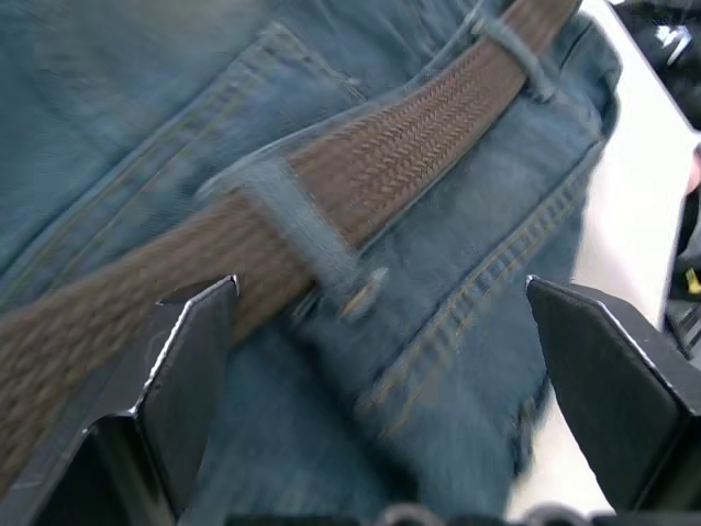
How far from the camera would you say the point at <353, 241> is? Report lengths in cm.

12.5 cm.

depth from camera for the point at <348, 344>
Report lengths in cm.

11.7 cm.

Depth reading at the point at <410, 146>? Report lengths in cm.

15.3 cm.

